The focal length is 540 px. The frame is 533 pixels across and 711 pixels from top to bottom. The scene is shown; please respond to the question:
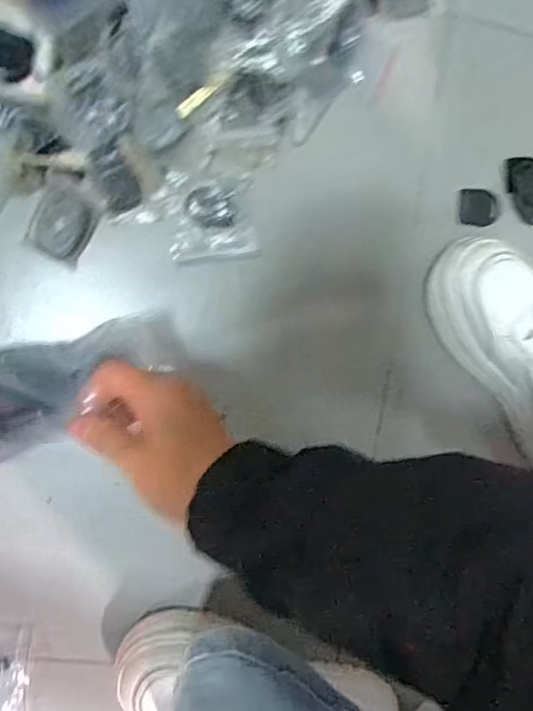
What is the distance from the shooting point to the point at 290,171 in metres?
0.451

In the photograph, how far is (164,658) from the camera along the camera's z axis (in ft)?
1.336

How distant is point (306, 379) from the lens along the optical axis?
0.476m

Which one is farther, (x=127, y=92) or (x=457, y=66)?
(x=457, y=66)

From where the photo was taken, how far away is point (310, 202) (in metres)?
0.460

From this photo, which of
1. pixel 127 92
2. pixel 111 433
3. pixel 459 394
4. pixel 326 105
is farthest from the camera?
pixel 459 394

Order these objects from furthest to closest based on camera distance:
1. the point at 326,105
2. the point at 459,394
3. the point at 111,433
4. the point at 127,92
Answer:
the point at 459,394 > the point at 326,105 > the point at 127,92 > the point at 111,433

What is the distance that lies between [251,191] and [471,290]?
0.640 feet

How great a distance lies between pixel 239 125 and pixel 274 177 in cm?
5.0

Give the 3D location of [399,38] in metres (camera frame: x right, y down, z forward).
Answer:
(0.112, -0.267, 0.453)

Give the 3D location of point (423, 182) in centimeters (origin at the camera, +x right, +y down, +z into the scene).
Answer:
(13.9, -15.2, 47.6)

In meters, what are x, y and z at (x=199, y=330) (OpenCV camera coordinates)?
(-0.056, -0.021, 0.449)

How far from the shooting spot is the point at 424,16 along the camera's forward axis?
456 millimetres

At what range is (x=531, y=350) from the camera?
1.346 ft

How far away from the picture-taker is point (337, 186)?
46.0 cm

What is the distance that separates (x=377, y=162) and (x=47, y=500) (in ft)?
1.306

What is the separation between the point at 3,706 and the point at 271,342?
37.0 cm

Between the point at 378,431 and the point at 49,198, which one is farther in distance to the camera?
the point at 378,431

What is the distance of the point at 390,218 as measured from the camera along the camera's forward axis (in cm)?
47.4

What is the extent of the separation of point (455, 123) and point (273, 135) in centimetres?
16.8

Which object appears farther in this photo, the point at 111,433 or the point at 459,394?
the point at 459,394

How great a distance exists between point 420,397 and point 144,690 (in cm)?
32.4

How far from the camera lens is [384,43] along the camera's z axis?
0.451 metres
